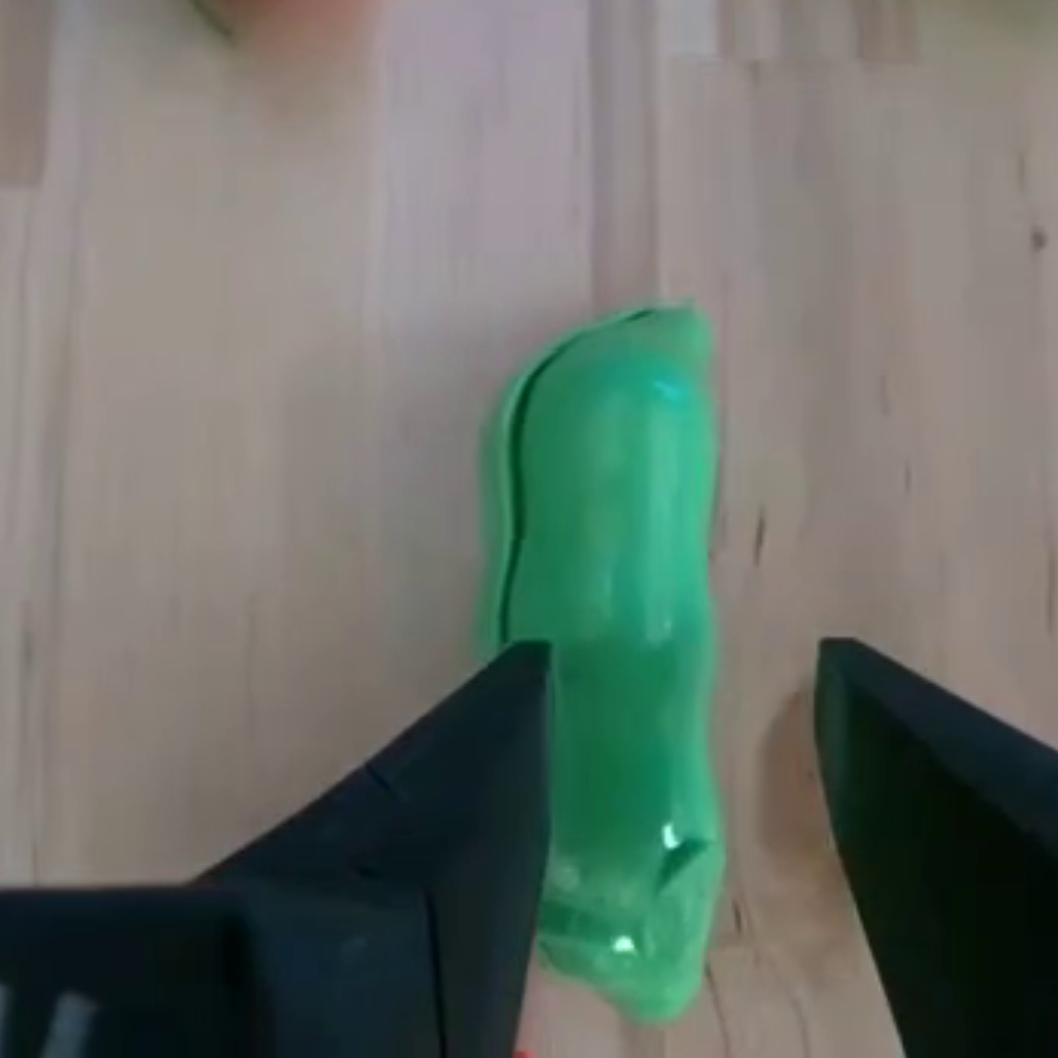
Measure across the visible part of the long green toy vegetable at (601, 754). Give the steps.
Actual size ≈ 8.3 cm
Endpoints: (596, 322), (605, 999)
Apparent size = √((605 − 596)² + (999 − 322)²) = 677 px
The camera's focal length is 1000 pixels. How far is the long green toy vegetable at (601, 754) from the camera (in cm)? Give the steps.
Distance = focal length × actual size / apparent size = 1000 × 8.3 / 677 = 12.3 cm
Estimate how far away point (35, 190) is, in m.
0.15
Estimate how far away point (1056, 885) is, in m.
0.06
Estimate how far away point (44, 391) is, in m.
0.15
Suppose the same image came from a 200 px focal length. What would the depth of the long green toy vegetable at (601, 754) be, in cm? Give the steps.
Distance = focal length × actual size / apparent size = 200 × 8.3 / 677 = 2.5 cm
